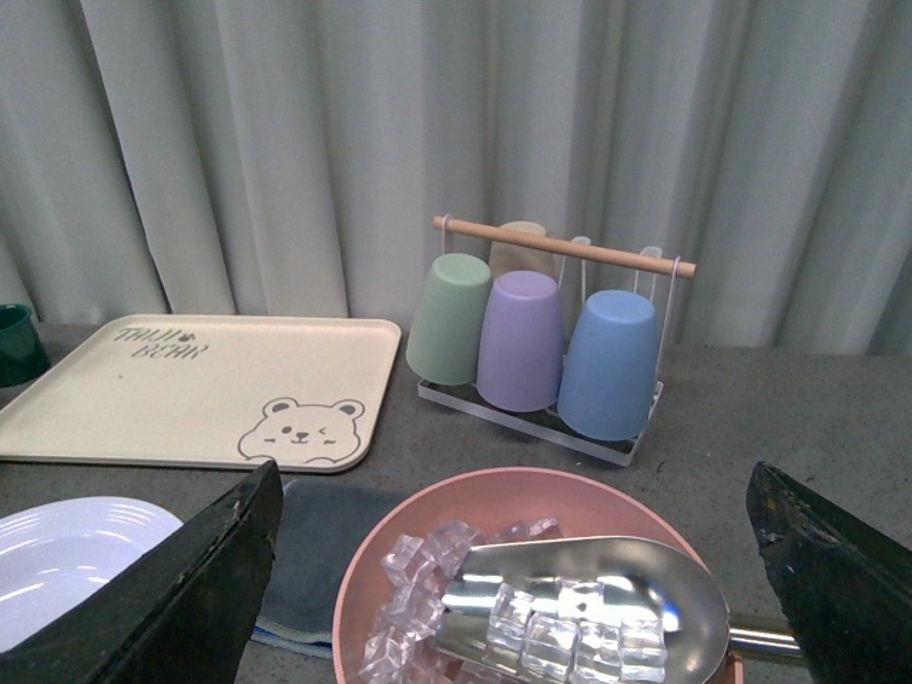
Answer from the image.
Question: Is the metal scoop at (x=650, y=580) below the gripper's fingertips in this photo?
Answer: yes

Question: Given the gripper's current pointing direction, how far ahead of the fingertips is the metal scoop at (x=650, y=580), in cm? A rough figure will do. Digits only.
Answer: 12

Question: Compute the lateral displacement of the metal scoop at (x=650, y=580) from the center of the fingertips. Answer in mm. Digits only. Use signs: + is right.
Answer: +93

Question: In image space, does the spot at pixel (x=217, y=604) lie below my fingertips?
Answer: yes

